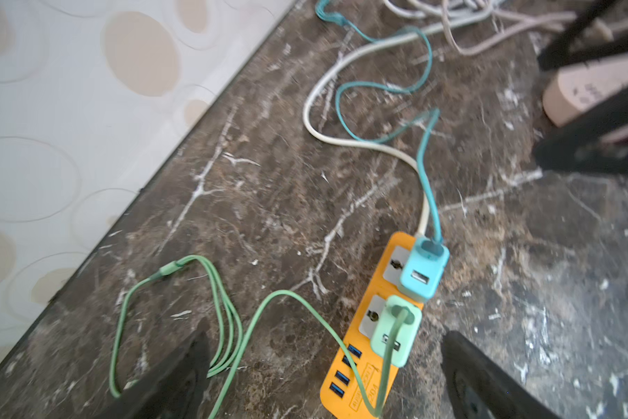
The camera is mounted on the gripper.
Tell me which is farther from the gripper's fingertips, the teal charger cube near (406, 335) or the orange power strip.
The orange power strip.
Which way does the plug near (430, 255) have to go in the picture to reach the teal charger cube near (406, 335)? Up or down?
Down.
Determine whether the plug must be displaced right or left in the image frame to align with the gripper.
Left.
